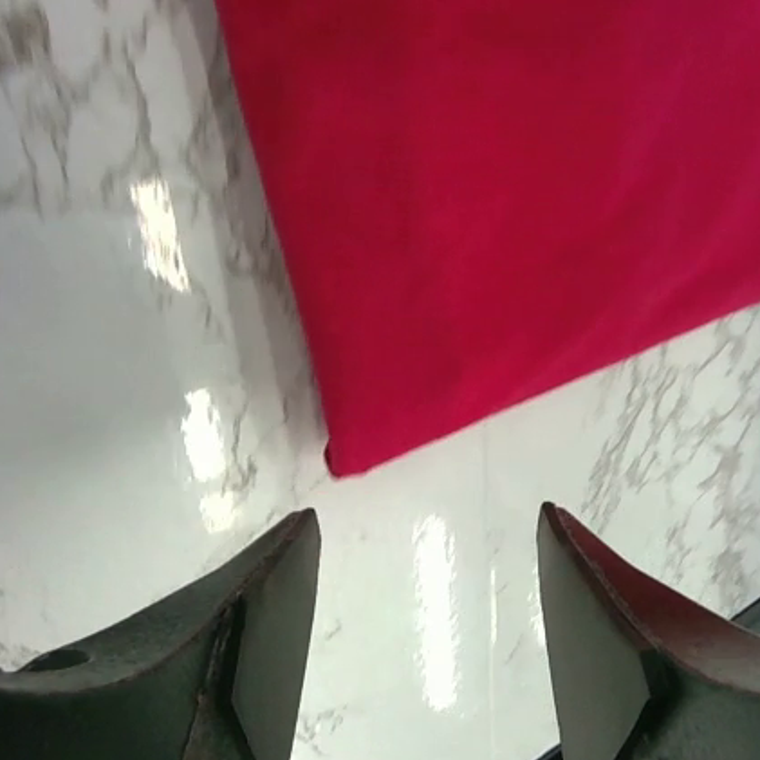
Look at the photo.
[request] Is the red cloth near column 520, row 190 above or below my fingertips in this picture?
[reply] above
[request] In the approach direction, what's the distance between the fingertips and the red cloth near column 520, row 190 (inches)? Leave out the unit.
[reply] 3.7
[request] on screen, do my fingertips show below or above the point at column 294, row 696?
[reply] above
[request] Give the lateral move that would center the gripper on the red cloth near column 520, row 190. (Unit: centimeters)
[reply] right 2.6
